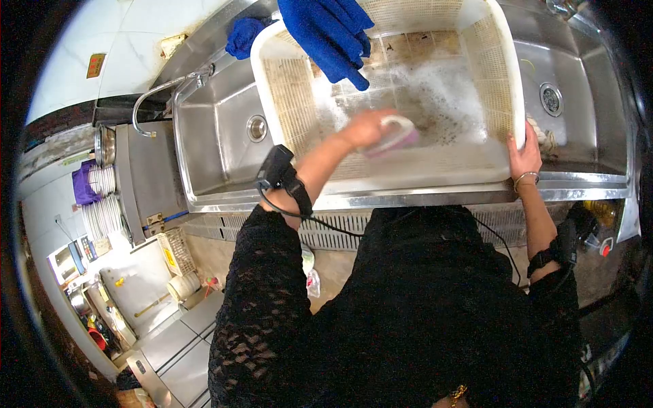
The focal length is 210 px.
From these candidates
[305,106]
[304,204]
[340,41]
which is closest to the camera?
[340,41]

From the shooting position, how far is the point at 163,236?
2.466 m

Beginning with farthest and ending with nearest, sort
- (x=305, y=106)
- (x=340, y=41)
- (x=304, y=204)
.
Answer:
(x=305, y=106) > (x=304, y=204) > (x=340, y=41)

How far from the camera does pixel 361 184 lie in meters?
0.462

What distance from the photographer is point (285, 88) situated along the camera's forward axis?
465 millimetres

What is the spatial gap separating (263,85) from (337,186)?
300 millimetres

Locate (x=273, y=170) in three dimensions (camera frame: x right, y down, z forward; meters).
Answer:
(-0.091, -0.045, 0.285)

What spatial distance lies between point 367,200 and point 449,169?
0.196m

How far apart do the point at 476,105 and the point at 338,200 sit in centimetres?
43.3

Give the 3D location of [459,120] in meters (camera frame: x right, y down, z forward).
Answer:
(0.305, -0.204, 0.432)

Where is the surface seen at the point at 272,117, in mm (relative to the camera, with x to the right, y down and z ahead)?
(-153, -199, 445)

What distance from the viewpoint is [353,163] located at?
52.2 cm

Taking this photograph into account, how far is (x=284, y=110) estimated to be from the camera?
0.473 metres

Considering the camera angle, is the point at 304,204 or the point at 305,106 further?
the point at 305,106

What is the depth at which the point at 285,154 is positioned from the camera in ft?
0.976

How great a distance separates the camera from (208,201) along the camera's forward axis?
2.504 feet

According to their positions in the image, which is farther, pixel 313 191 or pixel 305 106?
pixel 305 106

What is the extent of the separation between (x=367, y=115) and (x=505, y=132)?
30.8 centimetres

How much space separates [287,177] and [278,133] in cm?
21.9

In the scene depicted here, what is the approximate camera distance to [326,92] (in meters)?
0.544

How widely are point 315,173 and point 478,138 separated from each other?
42.2 cm

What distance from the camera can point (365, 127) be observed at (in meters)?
0.372
